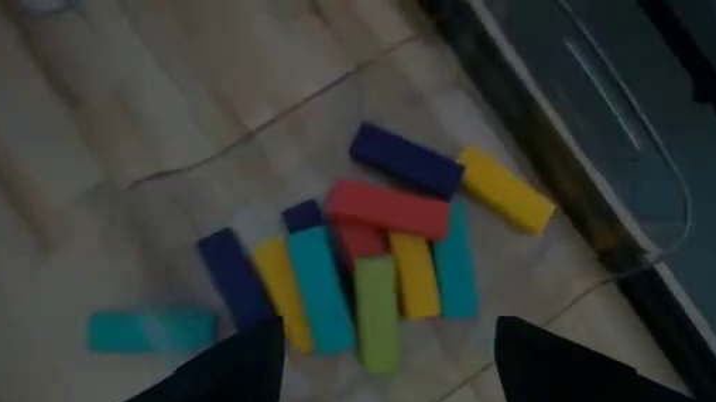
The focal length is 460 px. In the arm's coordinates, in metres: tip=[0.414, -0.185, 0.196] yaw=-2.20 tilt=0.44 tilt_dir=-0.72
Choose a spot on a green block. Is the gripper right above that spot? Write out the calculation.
Green block: at (376, 270)
Spot straight below the gripper: (354, 308)
Offset right in the image ≈ 0.013 m
Offset up in the image ≈ 0.023 m
Image right, in the arm's axes = (cos(yaw), sin(yaw)) = (cos(-2.20), sin(-2.20)) = (-0.589, -0.808)
Image up, in the arm's axes = (-sin(yaw), cos(yaw)) = (0.808, -0.589)
Move = offset right × image right + offset up × image up = 0.013 × (-0.589, -0.808) + 0.023 × (0.808, -0.589) = (0.011, -0.024) m
Goal = tip + move = (0.414, -0.185) + (0.011, -0.024) = (0.425, -0.209) m
Length of the move = √(0.011² + (-0.024)²) = 0.026 m
Lined up (within 0.02 m)? 0.026 ≥ 0.02, so no
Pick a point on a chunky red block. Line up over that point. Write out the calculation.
Chunky red block: at (394, 210)
Spot straight below the gripper: (354, 308)
Offset right in the image ≈ 0.024 m
Offset up in the image ≈ 0.060 m
Image right, in the arm's axes = (cos(yaw), sin(yaw)) = (cos(-2.20), sin(-2.20)) = (-0.589, -0.808)
Image up, in the arm's axes = (-sin(yaw), cos(yaw)) = (0.808, -0.589)
Move = offset right × image right + offset up × image up = 0.024 × (-0.589, -0.808) + 0.060 × (0.808, -0.589) = (0.034, -0.055) m
Goal = tip + move = (0.414, -0.185) + (0.034, -0.055) = (0.448, -0.240) m
Length of the move = √(0.034² + (-0.055)²) = 0.065 m
Lined up before moving (within 0.02 m)? 0.065 ≥ 0.02, so no
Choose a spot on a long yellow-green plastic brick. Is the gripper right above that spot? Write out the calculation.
Long yellow-green plastic brick: at (494, 185)
Spot straight below the gripper: (354, 308)
Offset right in the image ≈ 0.094 m
Offset up in the image ≈ 0.081 m
Image right, in the arm's axes = (cos(yaw), sin(yaw)) = (cos(-2.20), sin(-2.20)) = (-0.589, -0.808)
Image up, in the arm's axes = (-sin(yaw), cos(yaw)) = (0.808, -0.589)
Move = offset right × image right + offset up × image up = 0.094 × (-0.589, -0.808) + 0.081 × (0.808, -0.589) = (0.010, -0.124) m
Goal = tip + move = (0.414, -0.185) + (0.010, -0.124) = (0.424, -0.309) m
Length of the move = √(0.010² + (-0.124)²) = 0.124 m
Lined up (within 0.02 m)? 0.124 ≥ 0.02, so no
